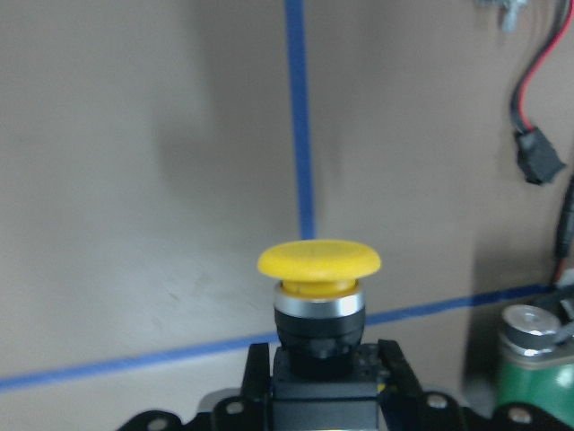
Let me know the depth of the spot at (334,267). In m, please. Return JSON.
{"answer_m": 0.133}
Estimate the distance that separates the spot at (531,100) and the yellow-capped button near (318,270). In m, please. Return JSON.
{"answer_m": 0.214}
